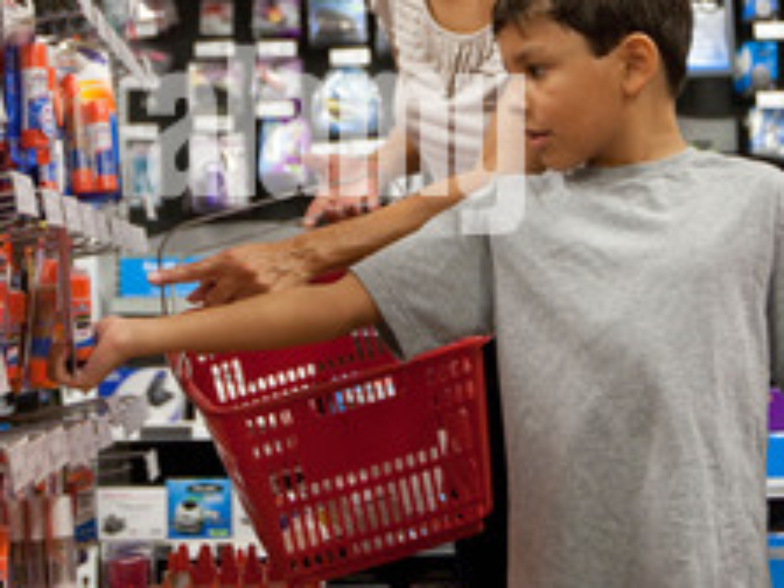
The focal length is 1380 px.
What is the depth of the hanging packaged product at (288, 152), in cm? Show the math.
Edges: (284, 120), (284, 196)
Physical size: about 26.9 cm
Apparent size = 196 - 120 = 76 px
Distance = focal length * physical size / apparent size = 1380 * 26.9 / 76 = 488.4 cm
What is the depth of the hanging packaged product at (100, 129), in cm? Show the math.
Edges: (95, 60), (98, 198)
Physical size: about 29.3 cm
Apparent size = sqrt((98 - 95)^2 + (198 - 60)^2) = 138 px
Distance = focal length * physical size / apparent size = 1380 * 29.3 / 138 = 293.0 cm
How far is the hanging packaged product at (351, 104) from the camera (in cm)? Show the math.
Edges: (346, 68), (346, 141)
Physical size: about 26.1 cm
Apparent size = 141 - 68 = 73 px
Distance = focal length * physical size / apparent size = 1380 * 26.1 / 73 = 493.4 cm
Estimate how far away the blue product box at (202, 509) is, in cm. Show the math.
Edges: (167, 509), (232, 509)
Physical size: about 20.9 cm
Apparent size = 232 - 167 = 65 px
Distance = focal length * physical size / apparent size = 1380 * 20.9 / 65 = 443.7 cm
